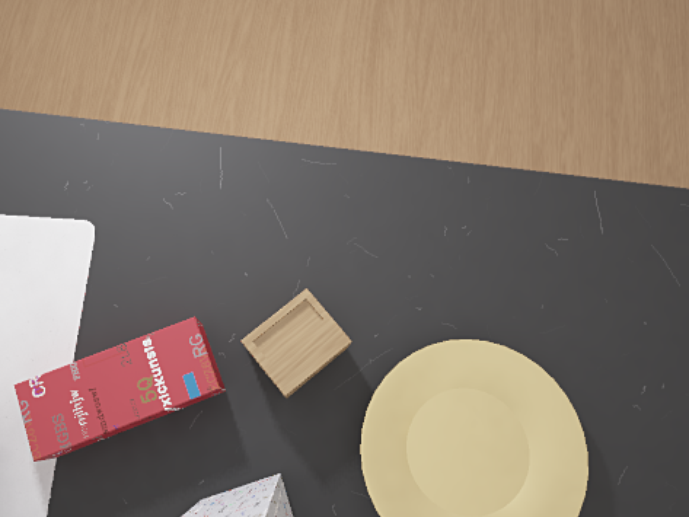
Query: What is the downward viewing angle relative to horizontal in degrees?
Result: About 71°
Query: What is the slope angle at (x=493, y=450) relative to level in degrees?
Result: About 0°
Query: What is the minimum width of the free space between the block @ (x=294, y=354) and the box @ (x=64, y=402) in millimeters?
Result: About 25 millimetres
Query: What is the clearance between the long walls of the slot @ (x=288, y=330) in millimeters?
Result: About 19 millimetres
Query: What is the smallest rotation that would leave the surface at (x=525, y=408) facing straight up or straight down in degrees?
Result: About 26°
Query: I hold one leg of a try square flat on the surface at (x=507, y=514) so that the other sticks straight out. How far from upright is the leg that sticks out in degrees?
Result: About 26°
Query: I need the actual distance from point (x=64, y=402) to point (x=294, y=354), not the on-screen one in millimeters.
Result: About 162 millimetres
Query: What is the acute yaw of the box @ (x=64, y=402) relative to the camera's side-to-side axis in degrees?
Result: About 23°
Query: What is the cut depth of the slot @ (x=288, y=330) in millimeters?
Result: About 3 millimetres
